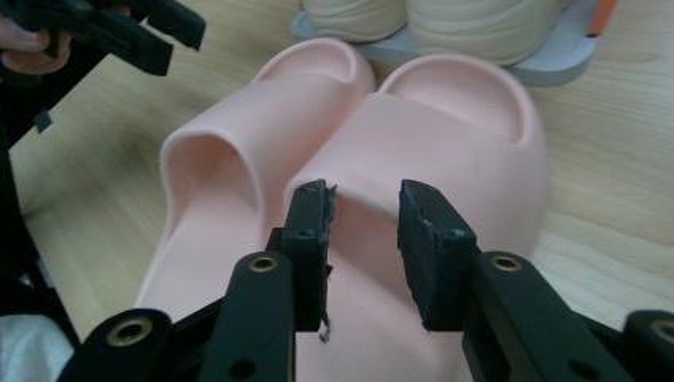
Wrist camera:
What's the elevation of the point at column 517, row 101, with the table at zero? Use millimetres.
Its height is 36 millimetres.

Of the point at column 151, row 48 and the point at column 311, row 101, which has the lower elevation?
The point at column 311, row 101 is lower.

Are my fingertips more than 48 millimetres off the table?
yep

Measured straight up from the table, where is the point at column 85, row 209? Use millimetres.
Its height is 0 millimetres.

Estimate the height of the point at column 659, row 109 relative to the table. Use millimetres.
Its height is 0 millimetres.

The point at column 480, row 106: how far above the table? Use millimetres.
Its height is 28 millimetres.

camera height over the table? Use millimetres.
The camera is at 186 millimetres.

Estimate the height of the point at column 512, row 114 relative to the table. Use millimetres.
Its height is 32 millimetres.

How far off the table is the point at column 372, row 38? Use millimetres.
It's 19 millimetres up.

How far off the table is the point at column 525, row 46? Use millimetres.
It's 25 millimetres up.

